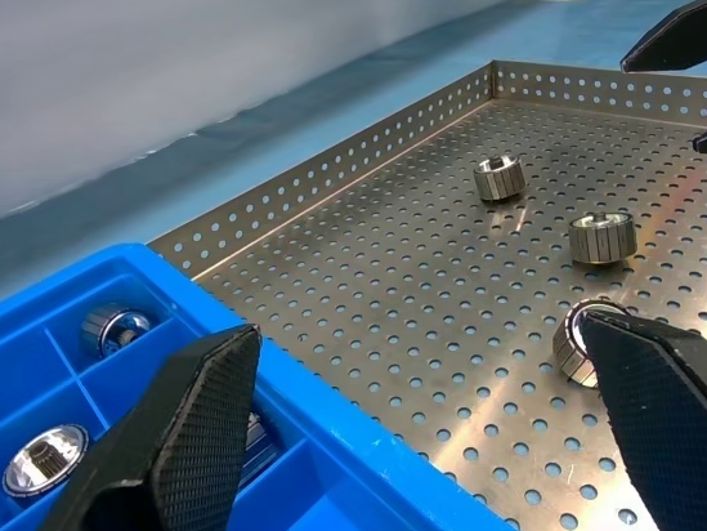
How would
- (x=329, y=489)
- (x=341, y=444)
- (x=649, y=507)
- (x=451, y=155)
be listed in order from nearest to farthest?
(x=649, y=507), (x=341, y=444), (x=329, y=489), (x=451, y=155)

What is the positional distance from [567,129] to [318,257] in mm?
280

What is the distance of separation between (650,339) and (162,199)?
0.515 metres

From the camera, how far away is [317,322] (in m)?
0.320

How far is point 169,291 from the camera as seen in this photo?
0.278 metres

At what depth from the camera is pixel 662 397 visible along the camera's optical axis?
0.076m

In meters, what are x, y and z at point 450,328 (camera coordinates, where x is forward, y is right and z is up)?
(0.294, 0.056, -0.037)

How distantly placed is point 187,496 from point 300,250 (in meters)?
0.325

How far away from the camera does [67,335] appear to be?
297mm

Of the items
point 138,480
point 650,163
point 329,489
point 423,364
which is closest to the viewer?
point 138,480

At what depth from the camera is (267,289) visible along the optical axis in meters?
0.360

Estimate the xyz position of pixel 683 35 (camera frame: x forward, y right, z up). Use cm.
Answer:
(23.2, 15.7, 11.0)

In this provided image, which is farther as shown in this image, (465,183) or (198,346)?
(465,183)

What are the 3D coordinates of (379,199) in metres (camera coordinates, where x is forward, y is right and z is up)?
(0.436, 0.022, 0.057)

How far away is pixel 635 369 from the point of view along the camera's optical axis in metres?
0.084

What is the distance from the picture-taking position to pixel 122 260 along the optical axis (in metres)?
0.317

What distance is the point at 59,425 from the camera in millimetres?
253

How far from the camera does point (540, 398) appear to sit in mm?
243

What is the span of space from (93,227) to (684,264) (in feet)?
1.640

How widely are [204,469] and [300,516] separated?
0.502 ft

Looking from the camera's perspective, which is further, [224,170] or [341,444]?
[224,170]

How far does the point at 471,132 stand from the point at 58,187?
48.0 centimetres

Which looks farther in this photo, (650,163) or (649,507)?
(650,163)
